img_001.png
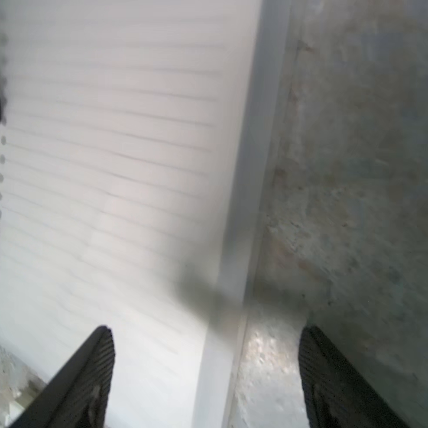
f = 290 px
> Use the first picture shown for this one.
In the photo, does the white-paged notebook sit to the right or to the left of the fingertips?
left
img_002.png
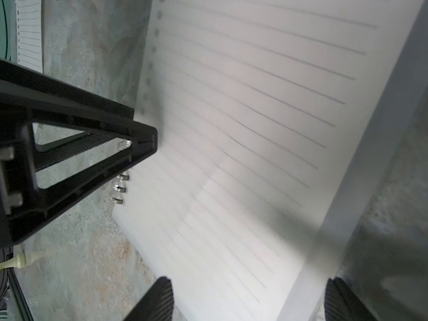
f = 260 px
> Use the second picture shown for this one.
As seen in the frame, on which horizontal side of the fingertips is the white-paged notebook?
right
